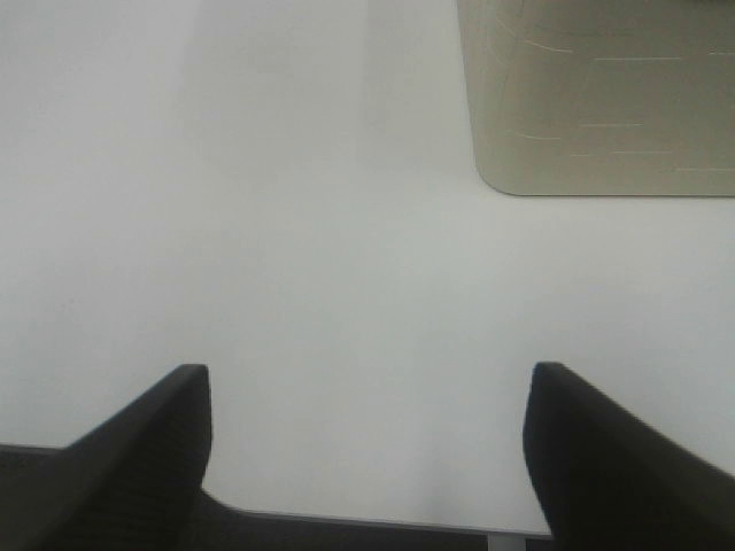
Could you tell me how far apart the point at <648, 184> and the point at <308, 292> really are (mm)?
243 mm
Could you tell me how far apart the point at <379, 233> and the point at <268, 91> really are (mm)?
175 mm
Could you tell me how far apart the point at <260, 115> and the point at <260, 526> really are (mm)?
310 mm
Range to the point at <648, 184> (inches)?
15.6 in
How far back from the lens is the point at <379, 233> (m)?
0.407 m
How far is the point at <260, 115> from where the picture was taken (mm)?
473 mm
